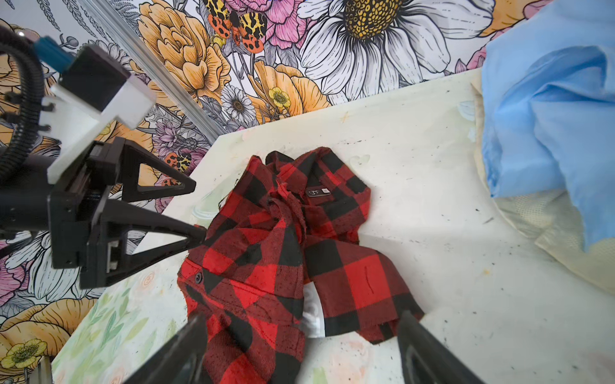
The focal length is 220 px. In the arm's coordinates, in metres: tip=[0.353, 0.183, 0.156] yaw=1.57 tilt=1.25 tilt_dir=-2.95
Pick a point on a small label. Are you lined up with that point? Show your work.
Small label: pixel (318, 192)
Spot straight below the gripper: (382, 367)
Error right in the picture: about -0.043 m
Error up in the picture: about 0.212 m
Picture right, in the arm's axes = (cos(yaw), sin(yaw)) = (cos(1.57), sin(1.57)) = (0.001, 1.000)
Picture up, in the arm's axes = (-sin(yaw), cos(yaw)) = (-1.000, 0.001)
Move = error right * picture right + error up * picture up = -0.043 * (0.001, 1.000) + 0.212 * (-1.000, 0.001) = (-0.212, -0.043) m
Target = tip + move = (0.353, 0.183) + (-0.212, -0.043) = (0.141, 0.140) m
Length of the move = sqrt((-0.212)^2 + (-0.043)^2) = 0.216 m
Lined up (within 0.02 m)? 0.216 >= 0.02, so no
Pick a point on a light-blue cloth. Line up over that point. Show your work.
Light-blue cloth: pixel (539, 116)
Spot straight below the gripper: (382, 367)
Error right in the picture: about 0.184 m
Error up in the picture: about 0.147 m
Picture right, in the arm's axes = (cos(yaw), sin(yaw)) = (cos(1.57), sin(1.57)) = (0.001, 1.000)
Picture up, in the arm's axes = (-sin(yaw), cos(yaw)) = (-1.000, 0.001)
Move = error right * picture right + error up * picture up = 0.184 * (0.001, 1.000) + 0.147 * (-1.000, 0.001) = (-0.147, 0.184) m
Target = tip + move = (0.353, 0.183) + (-0.147, 0.184) = (0.206, 0.367) m
Length of the move = sqrt((-0.147)^2 + 0.184^2) = 0.236 m
Lined up to begin with (within 0.02 m)? 0.236 >= 0.02, so no
